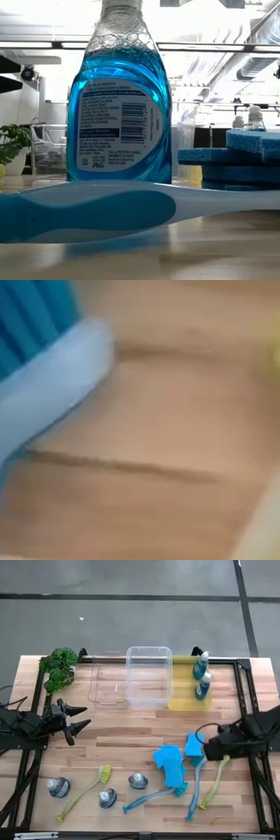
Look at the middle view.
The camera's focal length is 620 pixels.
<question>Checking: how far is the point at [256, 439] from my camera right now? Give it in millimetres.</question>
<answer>approximately 180 millimetres</answer>
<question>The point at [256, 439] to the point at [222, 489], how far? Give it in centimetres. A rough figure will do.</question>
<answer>approximately 2 centimetres</answer>
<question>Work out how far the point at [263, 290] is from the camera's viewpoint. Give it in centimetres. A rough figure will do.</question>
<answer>approximately 16 centimetres</answer>
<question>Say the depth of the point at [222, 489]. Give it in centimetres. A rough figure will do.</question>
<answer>approximately 19 centimetres</answer>
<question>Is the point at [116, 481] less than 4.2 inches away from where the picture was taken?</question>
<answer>no</answer>
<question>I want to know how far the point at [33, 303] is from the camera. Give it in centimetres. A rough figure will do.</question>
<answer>approximately 15 centimetres</answer>
